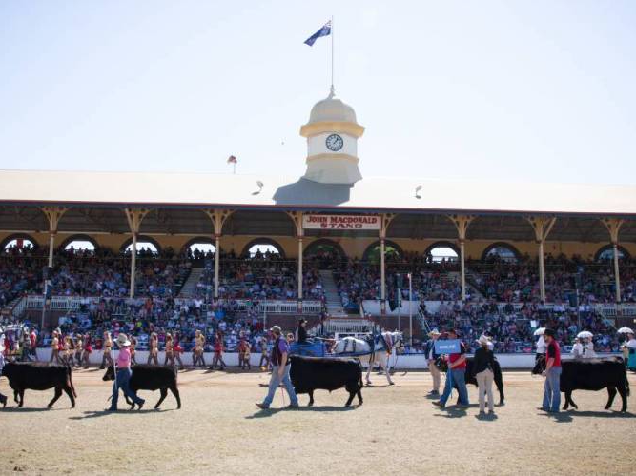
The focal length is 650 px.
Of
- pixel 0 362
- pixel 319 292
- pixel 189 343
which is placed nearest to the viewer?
pixel 0 362

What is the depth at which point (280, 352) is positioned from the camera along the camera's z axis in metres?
14.1

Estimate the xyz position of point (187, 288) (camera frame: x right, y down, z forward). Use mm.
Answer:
(-7432, 2901, 36698)

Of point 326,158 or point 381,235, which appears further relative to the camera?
point 326,158

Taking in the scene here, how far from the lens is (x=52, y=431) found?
10390 millimetres

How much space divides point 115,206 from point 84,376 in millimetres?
12022

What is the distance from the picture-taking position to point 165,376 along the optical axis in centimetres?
1394

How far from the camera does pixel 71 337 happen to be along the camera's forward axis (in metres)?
26.2

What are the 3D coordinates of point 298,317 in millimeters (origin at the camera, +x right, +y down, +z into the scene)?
(-956, 3968, 32330)

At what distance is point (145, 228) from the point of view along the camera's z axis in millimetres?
40533

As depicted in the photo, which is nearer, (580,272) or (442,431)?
(442,431)

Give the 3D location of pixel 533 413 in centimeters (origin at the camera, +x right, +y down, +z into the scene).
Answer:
(446, 365, 1360)

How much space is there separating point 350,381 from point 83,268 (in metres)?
26.8

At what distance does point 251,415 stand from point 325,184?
90.5 ft

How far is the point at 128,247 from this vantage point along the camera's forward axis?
41.1 m

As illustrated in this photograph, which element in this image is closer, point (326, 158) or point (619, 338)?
point (619, 338)

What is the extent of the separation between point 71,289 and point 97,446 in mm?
27239

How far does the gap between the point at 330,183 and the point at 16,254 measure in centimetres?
1963

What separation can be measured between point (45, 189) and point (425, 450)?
30588mm

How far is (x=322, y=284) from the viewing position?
37.3 metres

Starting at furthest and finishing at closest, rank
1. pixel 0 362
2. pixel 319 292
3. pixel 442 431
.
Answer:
pixel 319 292, pixel 0 362, pixel 442 431

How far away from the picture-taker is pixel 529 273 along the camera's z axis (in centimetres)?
3962

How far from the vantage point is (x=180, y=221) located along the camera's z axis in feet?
130
